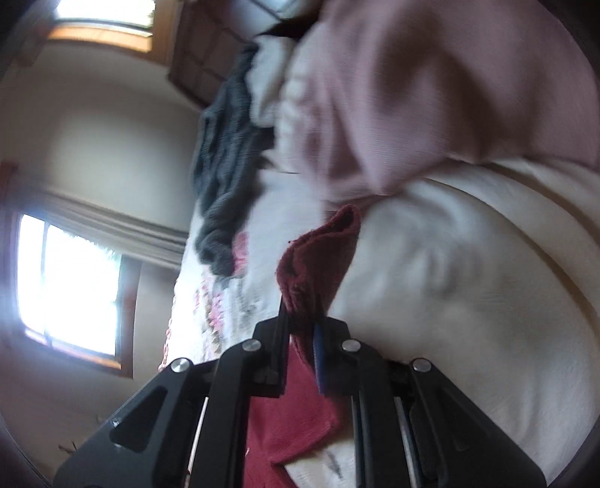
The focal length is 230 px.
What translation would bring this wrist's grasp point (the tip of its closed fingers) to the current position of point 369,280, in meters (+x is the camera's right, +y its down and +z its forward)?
(0.066, -0.002, 0.092)

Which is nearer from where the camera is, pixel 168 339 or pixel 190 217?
pixel 168 339

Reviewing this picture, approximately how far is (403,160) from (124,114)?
210.3 cm

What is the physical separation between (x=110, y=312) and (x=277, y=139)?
229.2cm

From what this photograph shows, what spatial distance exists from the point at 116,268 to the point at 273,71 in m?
2.075

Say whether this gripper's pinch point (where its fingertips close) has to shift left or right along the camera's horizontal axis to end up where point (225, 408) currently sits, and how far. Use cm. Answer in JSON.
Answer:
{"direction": "left", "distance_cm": 2.1}

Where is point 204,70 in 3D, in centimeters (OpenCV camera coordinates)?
(-44.0, -79.3, 75.1)

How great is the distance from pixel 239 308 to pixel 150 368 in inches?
88.53

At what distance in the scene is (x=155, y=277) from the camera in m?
1.702

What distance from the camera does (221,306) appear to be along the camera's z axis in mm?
577

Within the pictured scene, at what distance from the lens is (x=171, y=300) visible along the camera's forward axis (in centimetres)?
181.2

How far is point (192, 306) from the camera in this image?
921mm

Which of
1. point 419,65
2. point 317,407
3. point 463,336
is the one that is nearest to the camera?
point 419,65

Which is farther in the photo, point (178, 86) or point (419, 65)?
point (178, 86)

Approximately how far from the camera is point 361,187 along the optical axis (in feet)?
0.694

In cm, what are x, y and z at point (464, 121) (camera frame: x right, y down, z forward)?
(10.1, -7.8, 10.1)

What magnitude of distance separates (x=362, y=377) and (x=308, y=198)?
30.7 centimetres

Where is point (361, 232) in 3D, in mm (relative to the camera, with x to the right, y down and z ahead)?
(65, -15, 245)

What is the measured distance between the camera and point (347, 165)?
21.7cm

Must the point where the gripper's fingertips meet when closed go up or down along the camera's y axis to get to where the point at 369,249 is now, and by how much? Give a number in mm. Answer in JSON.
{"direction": "up", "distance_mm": 33}

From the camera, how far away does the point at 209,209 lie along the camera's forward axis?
0.566 meters

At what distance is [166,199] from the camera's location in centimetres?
157.0

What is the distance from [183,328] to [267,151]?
99.3 cm

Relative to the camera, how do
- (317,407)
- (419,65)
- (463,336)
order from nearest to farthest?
(419,65) → (463,336) → (317,407)

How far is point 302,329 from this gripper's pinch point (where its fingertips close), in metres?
0.025

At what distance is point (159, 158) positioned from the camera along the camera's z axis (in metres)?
1.476

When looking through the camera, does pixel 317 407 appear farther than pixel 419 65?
Yes
